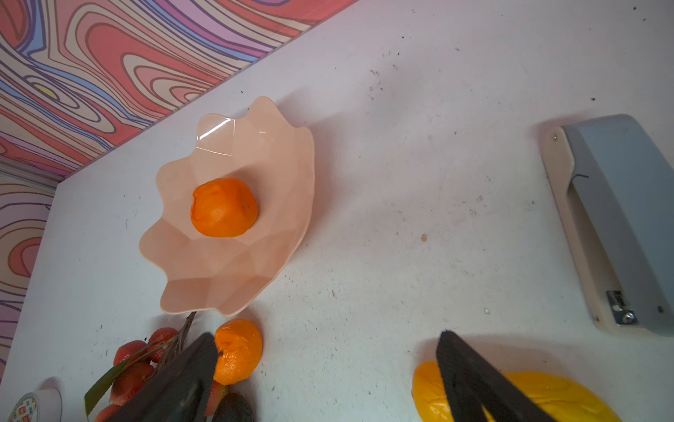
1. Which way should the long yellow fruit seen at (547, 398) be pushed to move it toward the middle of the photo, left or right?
Left.
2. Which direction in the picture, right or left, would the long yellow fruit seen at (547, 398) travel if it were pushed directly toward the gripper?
Left.
